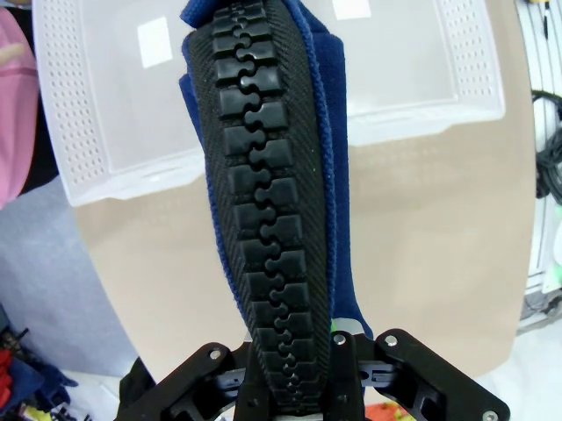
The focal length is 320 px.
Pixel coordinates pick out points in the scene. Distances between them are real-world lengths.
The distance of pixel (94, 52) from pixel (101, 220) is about 0.211 meters.
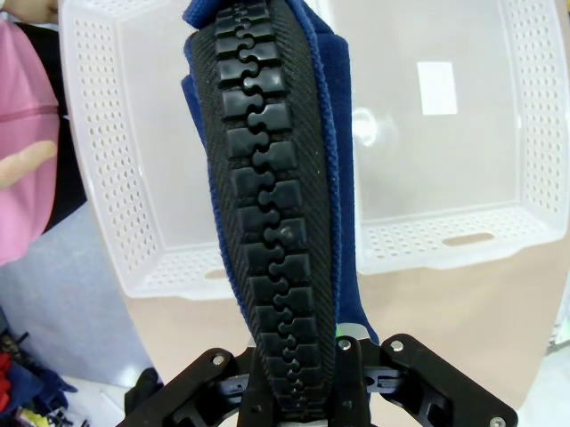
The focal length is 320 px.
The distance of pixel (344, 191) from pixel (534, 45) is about 0.268 meters.
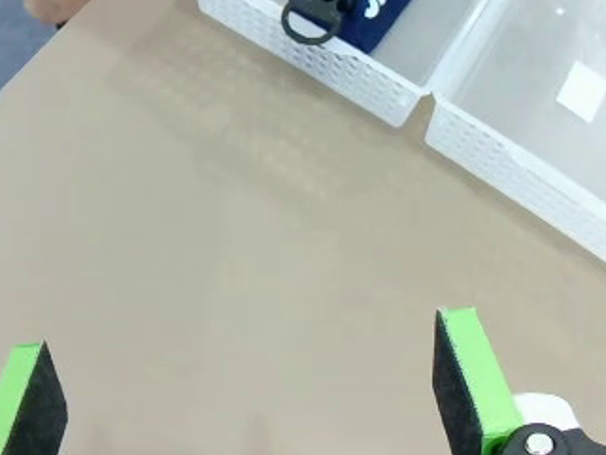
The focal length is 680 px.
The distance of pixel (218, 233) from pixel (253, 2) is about 0.166 meters.
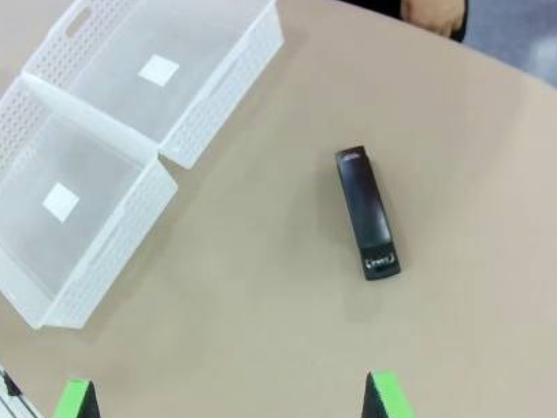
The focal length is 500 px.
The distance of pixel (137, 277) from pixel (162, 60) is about 0.286 meters.
